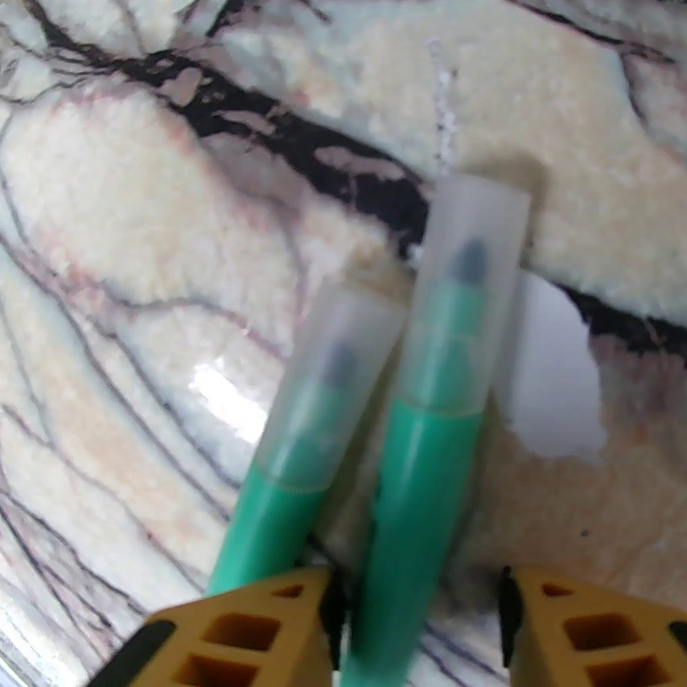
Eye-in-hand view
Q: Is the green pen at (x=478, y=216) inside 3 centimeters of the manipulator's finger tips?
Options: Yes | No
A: No
